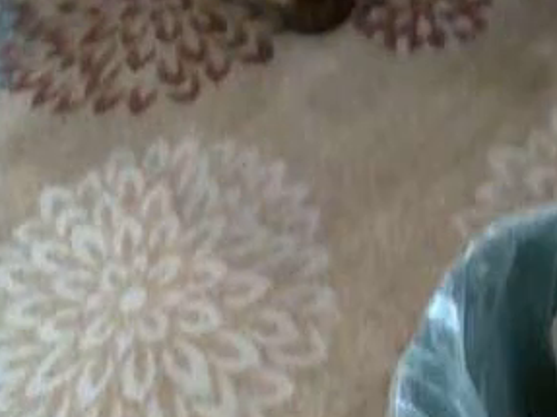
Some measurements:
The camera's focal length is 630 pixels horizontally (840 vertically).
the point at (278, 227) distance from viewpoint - 79.4 cm
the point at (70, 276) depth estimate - 81.0 cm
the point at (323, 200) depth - 81.0 cm
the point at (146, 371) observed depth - 69.4 cm
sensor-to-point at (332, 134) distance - 88.6 cm
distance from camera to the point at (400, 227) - 75.6 cm
